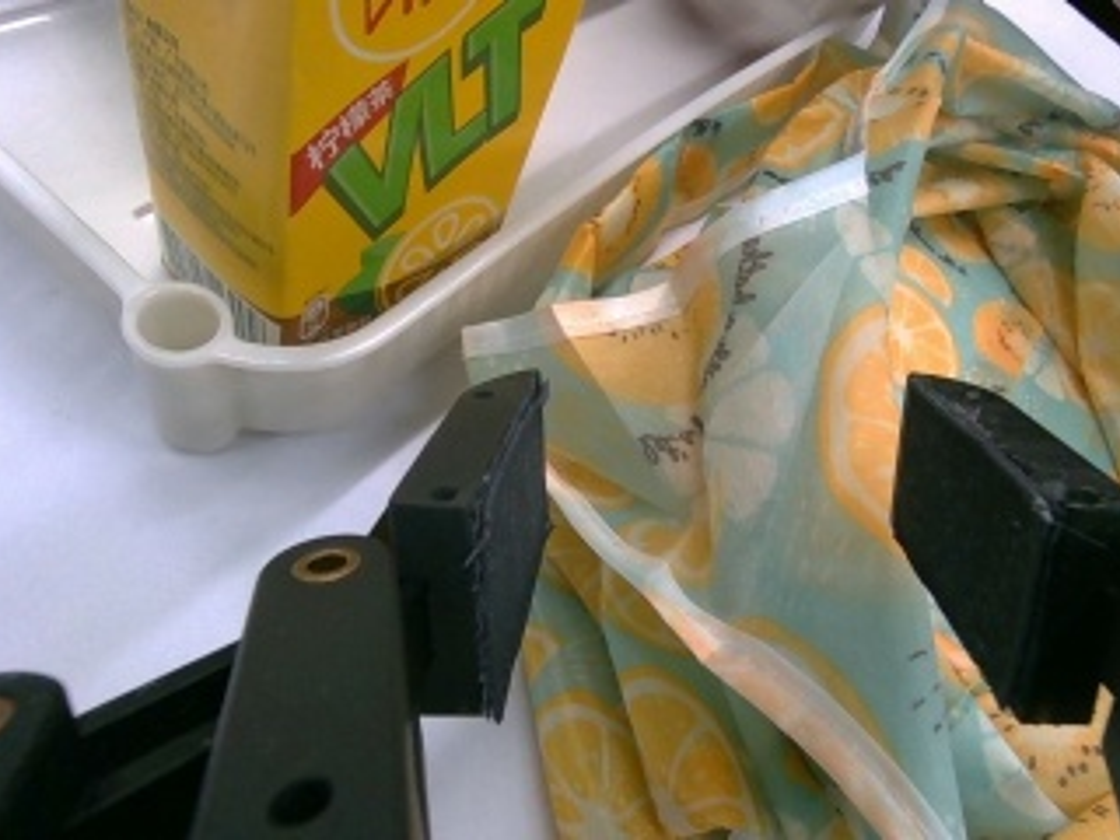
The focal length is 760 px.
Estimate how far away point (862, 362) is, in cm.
12.2
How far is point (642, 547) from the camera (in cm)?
13.4
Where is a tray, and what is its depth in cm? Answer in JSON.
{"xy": [15, 68], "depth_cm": 17.9}
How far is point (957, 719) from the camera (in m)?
0.109
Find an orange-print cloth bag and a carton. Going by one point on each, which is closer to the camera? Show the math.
Orange-print cloth bag: pixel (943, 222), depth ≈ 30.0 cm
Carton: pixel (341, 113), depth ≈ 11.7 cm
Comparison: 11.7 < 30.0
Answer: carton
